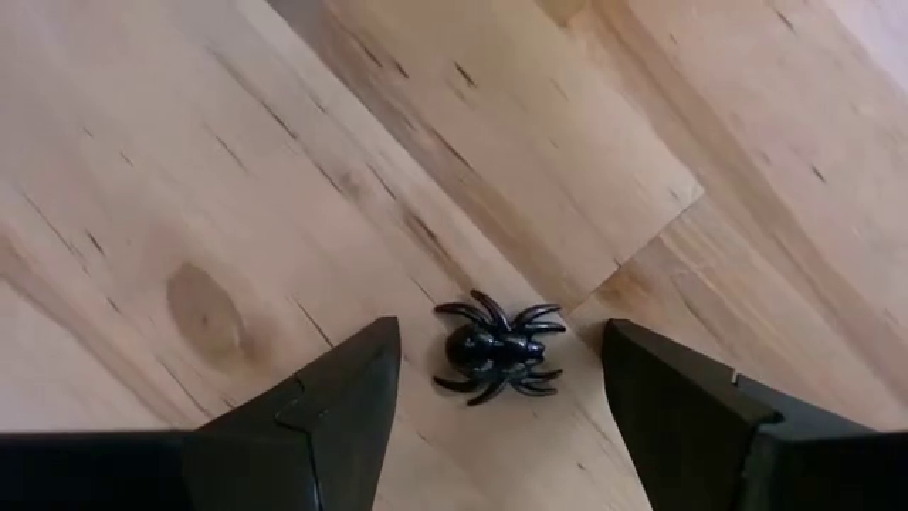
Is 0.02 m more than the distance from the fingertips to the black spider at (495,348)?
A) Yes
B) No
A
